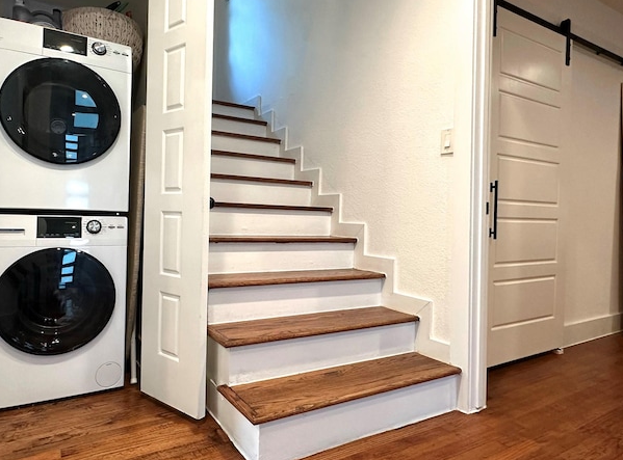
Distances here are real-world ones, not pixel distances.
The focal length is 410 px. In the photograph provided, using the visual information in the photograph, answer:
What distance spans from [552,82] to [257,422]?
2688mm

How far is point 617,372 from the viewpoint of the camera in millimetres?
2388

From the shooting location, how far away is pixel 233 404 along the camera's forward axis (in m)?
1.50

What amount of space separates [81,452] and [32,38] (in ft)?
5.71

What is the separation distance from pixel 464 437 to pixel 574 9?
2913 millimetres

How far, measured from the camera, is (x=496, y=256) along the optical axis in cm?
238

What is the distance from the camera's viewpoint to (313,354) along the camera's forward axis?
1.81m

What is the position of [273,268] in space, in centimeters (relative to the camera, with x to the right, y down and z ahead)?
(-22, 22, 231)

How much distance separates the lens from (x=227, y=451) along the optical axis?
150 cm

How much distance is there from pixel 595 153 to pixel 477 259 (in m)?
2.02

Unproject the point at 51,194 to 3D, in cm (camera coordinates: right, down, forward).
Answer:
(-119, -16, 186)

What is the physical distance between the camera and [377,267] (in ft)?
7.79

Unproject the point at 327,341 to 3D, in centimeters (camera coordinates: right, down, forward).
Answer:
(7, 50, 184)

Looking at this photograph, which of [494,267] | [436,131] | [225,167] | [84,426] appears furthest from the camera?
[225,167]

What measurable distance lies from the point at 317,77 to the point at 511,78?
53.0 inches

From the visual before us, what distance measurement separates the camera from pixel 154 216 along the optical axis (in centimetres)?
191

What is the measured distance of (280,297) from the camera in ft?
6.64

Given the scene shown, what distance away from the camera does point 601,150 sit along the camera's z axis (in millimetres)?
3140

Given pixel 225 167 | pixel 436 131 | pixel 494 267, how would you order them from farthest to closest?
pixel 225 167, pixel 494 267, pixel 436 131

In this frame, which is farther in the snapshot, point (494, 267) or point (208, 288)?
point (494, 267)

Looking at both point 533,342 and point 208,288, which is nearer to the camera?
point 208,288

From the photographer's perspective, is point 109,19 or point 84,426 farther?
point 109,19

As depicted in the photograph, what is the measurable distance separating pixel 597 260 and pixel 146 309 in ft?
10.7
